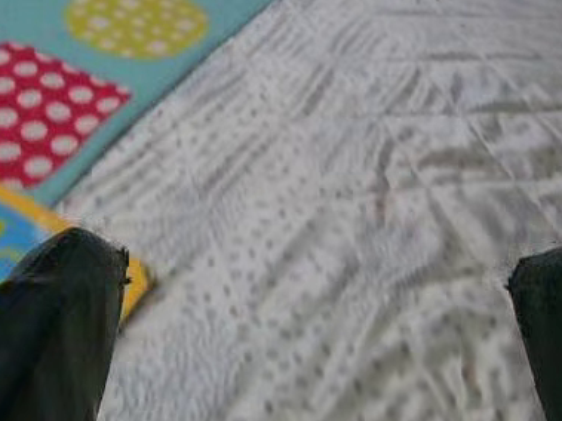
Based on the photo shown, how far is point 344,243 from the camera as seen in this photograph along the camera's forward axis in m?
0.45

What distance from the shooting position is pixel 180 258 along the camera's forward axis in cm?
41.0

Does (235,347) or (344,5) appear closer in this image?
(235,347)

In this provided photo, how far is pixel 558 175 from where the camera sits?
1.880ft

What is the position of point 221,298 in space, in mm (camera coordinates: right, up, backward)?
(-39, -59, -393)

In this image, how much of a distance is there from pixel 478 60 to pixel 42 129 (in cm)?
48.3

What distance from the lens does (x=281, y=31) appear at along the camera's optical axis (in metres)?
0.64

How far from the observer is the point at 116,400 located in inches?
12.99

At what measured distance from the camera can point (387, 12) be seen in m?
0.73

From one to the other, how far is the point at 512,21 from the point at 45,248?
32.14 inches

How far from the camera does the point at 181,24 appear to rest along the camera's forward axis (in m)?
0.60

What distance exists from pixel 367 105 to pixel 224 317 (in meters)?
0.29

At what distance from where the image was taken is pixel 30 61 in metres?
0.52

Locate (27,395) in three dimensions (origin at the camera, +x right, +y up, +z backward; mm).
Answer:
(-26, -19, -61)

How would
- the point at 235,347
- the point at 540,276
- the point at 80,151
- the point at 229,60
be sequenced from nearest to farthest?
the point at 540,276
the point at 235,347
the point at 80,151
the point at 229,60

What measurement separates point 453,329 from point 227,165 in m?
0.21

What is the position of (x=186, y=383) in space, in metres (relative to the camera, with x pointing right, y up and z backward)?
(-0.056, -0.101, -0.346)

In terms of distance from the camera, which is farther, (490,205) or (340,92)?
(340,92)

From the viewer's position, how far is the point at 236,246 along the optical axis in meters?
0.43

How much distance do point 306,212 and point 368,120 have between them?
146 mm

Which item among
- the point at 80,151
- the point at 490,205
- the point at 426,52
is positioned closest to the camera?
the point at 80,151

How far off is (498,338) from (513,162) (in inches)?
8.50

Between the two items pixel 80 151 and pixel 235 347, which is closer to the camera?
pixel 235 347
